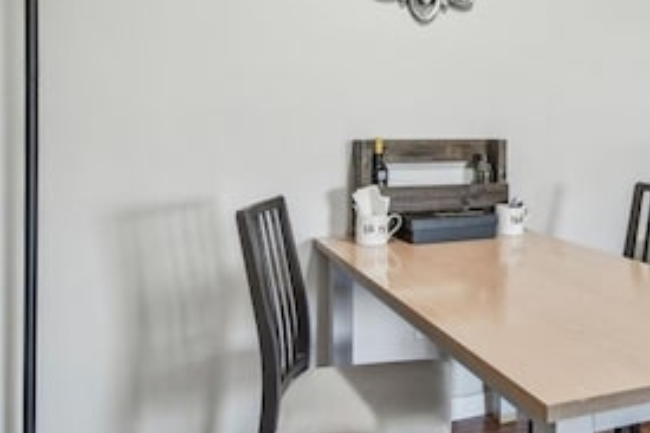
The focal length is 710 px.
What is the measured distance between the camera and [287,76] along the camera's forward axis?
2414 mm

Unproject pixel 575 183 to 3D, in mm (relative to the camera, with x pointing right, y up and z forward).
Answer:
(1014, 125, 2742)

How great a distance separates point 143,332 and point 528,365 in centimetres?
153

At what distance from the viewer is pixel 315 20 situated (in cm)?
242

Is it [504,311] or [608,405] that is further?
[504,311]

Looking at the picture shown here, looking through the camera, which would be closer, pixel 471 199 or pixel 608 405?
pixel 608 405

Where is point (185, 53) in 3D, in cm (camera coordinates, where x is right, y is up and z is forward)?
(-42, 52, 231)

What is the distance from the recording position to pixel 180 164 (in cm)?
236

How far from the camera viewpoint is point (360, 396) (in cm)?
174

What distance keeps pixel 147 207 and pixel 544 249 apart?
48.3 inches

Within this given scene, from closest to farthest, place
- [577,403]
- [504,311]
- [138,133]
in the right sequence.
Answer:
1. [577,403]
2. [504,311]
3. [138,133]

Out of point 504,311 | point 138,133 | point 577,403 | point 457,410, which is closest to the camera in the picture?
point 577,403

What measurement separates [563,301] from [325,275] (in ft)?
3.63

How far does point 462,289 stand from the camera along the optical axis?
1.69 m

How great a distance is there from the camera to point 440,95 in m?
2.57

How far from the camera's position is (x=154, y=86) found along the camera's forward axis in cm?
231

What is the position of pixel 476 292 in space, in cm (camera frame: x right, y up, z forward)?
(36, -18, 166)

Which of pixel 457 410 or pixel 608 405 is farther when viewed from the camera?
pixel 457 410

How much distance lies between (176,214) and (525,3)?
58.3 inches

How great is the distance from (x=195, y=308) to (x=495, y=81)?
1305mm

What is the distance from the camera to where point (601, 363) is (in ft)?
3.74

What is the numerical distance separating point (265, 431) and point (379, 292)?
38 centimetres

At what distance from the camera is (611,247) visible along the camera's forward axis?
111 inches
